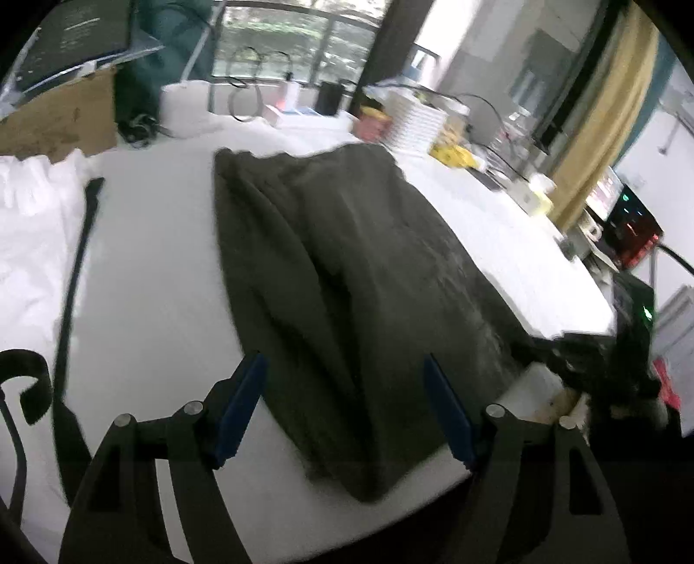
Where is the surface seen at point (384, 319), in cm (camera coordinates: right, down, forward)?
(2.7, 2.2, 18.4)

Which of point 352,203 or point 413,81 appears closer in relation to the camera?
point 352,203

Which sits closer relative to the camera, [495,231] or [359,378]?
[359,378]

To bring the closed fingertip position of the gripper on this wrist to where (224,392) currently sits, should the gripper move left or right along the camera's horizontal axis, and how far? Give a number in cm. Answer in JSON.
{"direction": "left", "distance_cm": 4.1}

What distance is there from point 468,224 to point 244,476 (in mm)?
403

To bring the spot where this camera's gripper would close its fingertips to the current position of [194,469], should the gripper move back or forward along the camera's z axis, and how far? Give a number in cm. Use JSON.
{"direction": "back", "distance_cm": 8.4}

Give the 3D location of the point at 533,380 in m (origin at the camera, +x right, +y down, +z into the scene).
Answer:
(0.202, 0.100, 0.220)

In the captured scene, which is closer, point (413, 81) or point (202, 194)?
point (202, 194)

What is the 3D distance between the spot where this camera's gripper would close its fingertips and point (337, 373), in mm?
32

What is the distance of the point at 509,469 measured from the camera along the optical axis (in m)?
0.044

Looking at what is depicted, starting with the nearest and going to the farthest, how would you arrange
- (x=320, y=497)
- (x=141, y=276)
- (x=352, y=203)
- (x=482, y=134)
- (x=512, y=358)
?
(x=320, y=497) < (x=141, y=276) < (x=512, y=358) < (x=352, y=203) < (x=482, y=134)

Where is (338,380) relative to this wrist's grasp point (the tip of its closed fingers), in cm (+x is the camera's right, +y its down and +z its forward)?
(-0.4, 2.1, 2.4)

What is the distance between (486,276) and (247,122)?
44.5 cm

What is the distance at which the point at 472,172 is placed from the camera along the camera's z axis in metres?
0.529

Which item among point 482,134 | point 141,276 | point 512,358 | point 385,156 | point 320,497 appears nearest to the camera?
point 320,497

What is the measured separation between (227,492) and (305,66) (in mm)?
2161

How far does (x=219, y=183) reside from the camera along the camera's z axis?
24.0 centimetres

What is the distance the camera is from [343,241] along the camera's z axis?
222mm

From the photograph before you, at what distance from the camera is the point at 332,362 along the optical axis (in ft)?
0.522

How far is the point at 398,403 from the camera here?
0.156 m

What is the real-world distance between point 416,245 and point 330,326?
0.465 feet

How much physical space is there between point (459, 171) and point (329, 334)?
518 mm

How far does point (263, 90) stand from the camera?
371mm

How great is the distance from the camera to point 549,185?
0.491 metres

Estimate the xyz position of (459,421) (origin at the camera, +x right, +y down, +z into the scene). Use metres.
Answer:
(0.035, 0.041, 0.068)

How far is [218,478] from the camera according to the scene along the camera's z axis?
0.107 metres

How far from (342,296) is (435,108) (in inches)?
17.07
